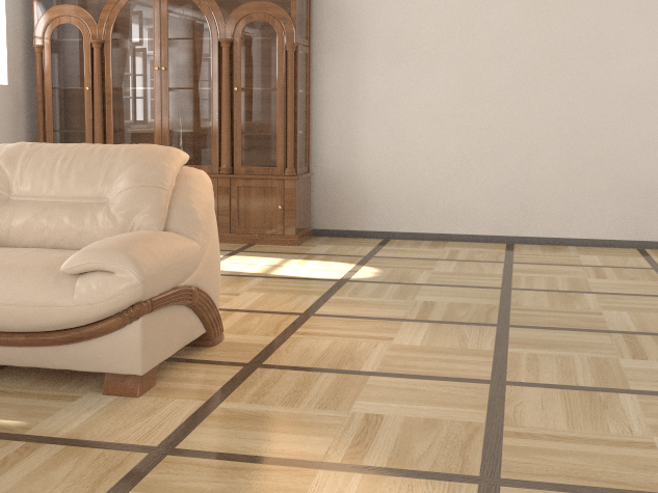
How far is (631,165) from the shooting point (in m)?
7.24

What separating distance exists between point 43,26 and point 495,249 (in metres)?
4.07

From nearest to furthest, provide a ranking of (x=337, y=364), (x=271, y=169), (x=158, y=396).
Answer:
(x=158, y=396) → (x=337, y=364) → (x=271, y=169)

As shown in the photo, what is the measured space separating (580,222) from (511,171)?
0.68 m

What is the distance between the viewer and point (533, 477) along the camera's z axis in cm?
270

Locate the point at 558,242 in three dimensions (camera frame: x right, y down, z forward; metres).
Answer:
(1.84, -0.03, 7.43)

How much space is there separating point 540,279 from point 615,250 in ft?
5.14

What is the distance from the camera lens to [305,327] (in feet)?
14.8

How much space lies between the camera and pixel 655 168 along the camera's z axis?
7.21 meters

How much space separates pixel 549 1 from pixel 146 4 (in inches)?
125

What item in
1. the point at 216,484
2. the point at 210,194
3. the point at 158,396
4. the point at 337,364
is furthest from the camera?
the point at 210,194

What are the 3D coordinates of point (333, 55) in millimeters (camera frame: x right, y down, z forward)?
(34, -1582, 7591)

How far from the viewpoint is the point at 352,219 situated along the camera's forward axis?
7752 mm

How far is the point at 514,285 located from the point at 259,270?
1.66 m

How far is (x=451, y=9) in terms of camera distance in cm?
735

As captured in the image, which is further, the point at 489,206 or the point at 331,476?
the point at 489,206

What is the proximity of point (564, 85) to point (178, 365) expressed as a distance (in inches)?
181

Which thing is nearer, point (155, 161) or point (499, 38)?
point (155, 161)

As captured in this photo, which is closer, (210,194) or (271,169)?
(210,194)

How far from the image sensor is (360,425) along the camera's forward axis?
123 inches

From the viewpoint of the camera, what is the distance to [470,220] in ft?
24.8

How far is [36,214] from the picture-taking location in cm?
392

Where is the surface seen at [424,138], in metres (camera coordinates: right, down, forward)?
(0.78, -0.89, 7.54)
